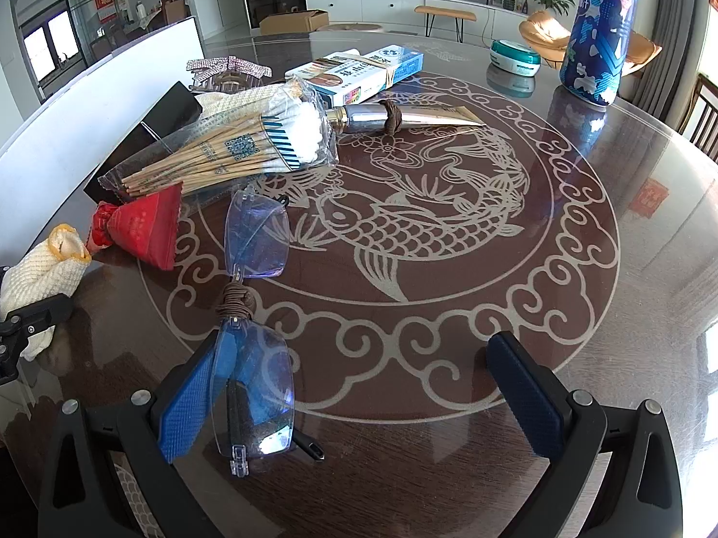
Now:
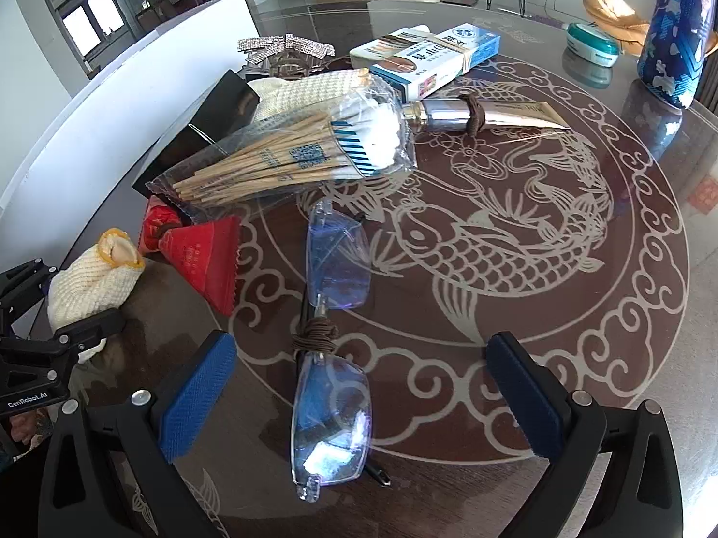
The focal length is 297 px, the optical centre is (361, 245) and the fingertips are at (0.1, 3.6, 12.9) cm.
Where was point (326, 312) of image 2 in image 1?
[243, 279]
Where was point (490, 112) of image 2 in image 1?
[407, 114]
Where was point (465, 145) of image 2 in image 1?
[384, 143]
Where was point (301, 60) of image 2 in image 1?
[242, 79]
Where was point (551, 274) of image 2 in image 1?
[470, 239]
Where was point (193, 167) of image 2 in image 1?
[140, 163]
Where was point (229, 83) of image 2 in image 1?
[177, 93]
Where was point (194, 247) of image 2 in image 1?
[139, 216]
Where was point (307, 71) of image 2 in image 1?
[246, 89]
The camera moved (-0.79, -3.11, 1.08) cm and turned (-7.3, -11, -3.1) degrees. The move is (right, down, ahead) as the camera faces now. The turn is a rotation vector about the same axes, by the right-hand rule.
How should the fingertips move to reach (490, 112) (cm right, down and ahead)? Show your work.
In image 1: (407, 114)
Lens distortion: too large to triangulate
Depth by eye: about 16.2 cm
Right of the camera: about 8.2 cm
Down from the camera: about -8.5 cm
Offset = (right, down, depth) - fingertips = (8.2, -8.5, 16.2) - (0.1, 3.6, 12.9) = (8.1, -12.1, 3.3) cm
If I closed now, would that point be between the fingertips? no
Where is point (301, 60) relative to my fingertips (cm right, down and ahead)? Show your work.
In image 1: (242, 79)
Lens distortion: too large to triangulate
Depth by eye: about 20.9 cm
Right of the camera: about -4.9 cm
Down from the camera: about -15.4 cm
Offset = (right, down, depth) - fingertips = (-4.9, -15.4, 20.9) - (0.1, 3.6, 12.9) = (-5.0, -19.0, 8.0) cm
If I closed now, would that point be between the fingertips? no
